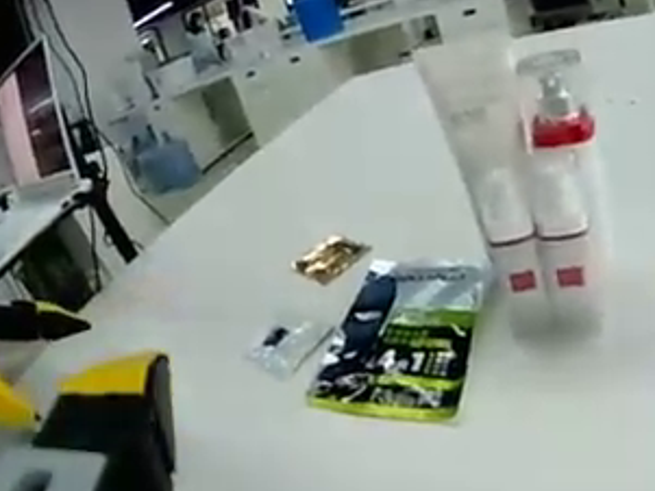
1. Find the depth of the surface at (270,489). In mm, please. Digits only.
261
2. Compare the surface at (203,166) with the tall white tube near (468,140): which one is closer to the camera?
tall white tube near (468,140)
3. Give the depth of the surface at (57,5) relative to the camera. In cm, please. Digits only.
353
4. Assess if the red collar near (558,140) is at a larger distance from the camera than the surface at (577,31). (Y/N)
N.
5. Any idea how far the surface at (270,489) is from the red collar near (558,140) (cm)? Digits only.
28
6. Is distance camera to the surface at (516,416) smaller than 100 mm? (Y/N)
N.
